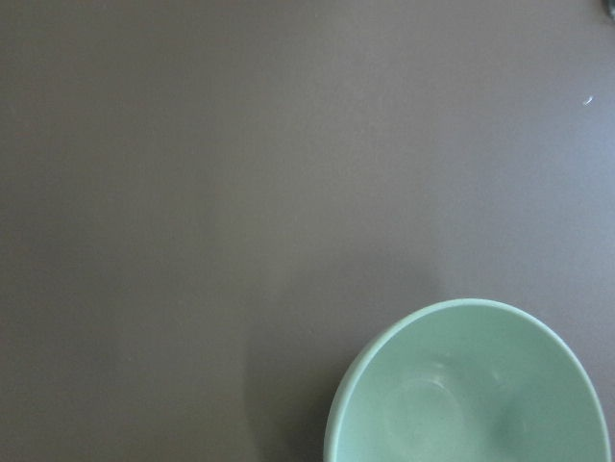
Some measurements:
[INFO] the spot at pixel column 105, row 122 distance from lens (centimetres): 22.7
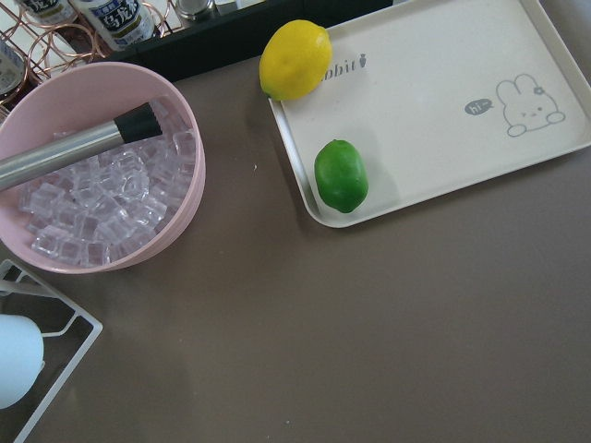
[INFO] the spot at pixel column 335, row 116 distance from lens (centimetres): 45.9
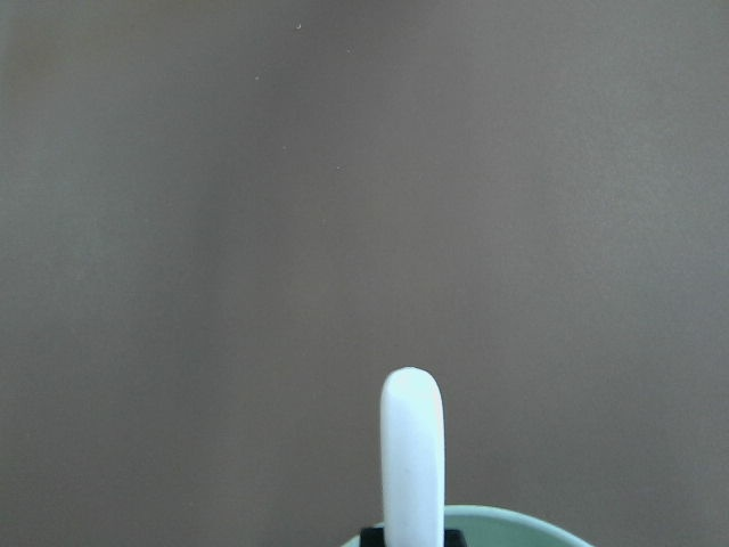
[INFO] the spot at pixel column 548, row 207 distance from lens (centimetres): 25.3
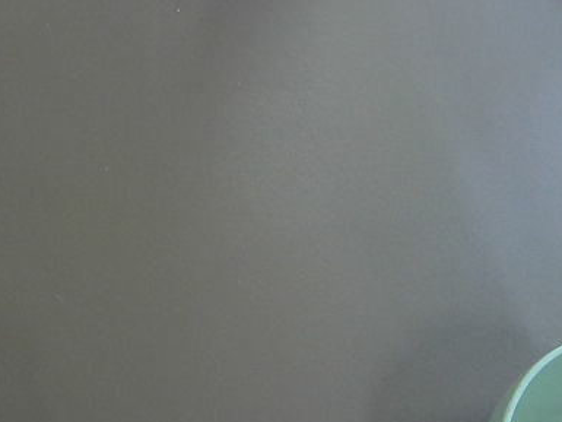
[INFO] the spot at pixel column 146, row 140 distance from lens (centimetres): 36.0
